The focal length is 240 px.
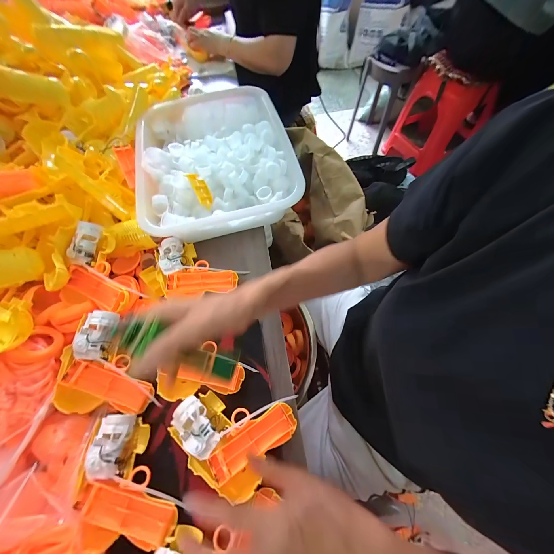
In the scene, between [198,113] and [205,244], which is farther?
[198,113]

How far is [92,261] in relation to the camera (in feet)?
1.251

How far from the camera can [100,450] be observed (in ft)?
0.989

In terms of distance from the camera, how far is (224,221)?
42.5 centimetres

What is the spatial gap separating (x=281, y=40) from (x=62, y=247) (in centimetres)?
76.7

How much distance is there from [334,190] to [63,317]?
0.653 m

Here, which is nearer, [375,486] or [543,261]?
[543,261]

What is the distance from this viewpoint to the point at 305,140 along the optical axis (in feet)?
2.287

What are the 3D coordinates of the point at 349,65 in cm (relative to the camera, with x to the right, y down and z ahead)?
(57.0, -166.1, 185.9)

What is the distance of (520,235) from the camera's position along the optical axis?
15.6cm

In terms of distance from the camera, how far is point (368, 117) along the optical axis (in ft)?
5.354

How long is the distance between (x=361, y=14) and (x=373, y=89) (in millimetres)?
801

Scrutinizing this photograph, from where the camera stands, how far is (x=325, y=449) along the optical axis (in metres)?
0.413

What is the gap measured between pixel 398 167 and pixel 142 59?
34.08 inches

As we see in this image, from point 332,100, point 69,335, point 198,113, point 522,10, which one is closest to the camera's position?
point 69,335

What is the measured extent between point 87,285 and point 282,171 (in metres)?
0.387

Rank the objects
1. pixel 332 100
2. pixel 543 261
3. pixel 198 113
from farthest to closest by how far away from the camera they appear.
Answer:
pixel 332 100, pixel 198 113, pixel 543 261

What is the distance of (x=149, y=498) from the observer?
291mm

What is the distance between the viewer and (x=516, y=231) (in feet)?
0.520

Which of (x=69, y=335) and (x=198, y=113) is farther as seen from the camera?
(x=198, y=113)

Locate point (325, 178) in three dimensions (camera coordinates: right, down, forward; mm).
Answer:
(138, -282, 679)

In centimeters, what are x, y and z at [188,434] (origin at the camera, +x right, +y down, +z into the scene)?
(-11.5, 20.3, 30.6)

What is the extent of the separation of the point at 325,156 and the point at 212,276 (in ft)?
1.643
